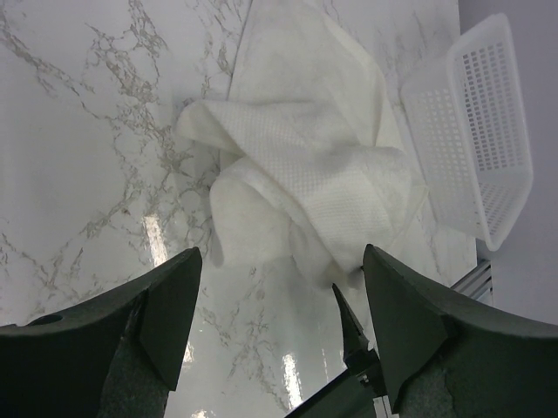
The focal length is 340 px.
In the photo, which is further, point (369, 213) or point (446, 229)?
point (446, 229)

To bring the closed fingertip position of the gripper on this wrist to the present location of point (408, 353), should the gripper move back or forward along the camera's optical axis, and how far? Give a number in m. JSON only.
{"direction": "back", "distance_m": 0.054}

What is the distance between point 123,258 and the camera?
30.3cm

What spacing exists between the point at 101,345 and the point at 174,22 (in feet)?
1.112

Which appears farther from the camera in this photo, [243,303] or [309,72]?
[309,72]

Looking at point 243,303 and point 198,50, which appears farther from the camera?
point 243,303

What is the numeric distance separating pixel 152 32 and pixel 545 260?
86.9cm

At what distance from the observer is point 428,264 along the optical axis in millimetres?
645

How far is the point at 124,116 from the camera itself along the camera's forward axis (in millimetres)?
300

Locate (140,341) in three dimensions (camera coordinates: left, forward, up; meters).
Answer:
(0.037, 0.087, -0.034)

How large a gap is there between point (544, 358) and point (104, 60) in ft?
1.120

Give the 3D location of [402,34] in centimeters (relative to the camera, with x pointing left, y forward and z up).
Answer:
(-19.9, 57.1, 29.7)

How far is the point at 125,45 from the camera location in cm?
29.9

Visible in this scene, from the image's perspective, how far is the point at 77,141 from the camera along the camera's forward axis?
0.278 m

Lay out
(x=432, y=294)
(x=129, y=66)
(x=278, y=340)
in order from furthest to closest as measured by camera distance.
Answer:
(x=278, y=340) → (x=129, y=66) → (x=432, y=294)

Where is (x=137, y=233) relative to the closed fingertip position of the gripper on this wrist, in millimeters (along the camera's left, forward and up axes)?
(132, 161, -3)

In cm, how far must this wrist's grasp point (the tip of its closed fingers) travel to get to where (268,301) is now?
27.3

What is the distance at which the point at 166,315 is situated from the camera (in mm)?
106

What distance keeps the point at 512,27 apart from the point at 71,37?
79.8 centimetres

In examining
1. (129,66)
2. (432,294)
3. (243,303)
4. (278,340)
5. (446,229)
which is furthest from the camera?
(446,229)

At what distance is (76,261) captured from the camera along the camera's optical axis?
0.918 feet

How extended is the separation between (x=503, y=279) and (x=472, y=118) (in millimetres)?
405

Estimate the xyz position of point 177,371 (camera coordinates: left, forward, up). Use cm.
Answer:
(3.6, 11.5, -5.5)

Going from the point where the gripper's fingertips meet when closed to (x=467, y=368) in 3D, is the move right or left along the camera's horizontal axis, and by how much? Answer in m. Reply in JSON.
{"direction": "right", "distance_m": 0.036}

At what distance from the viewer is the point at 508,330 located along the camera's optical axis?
0.203 feet

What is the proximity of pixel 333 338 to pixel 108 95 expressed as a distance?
1.327 ft

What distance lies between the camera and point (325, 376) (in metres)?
0.474
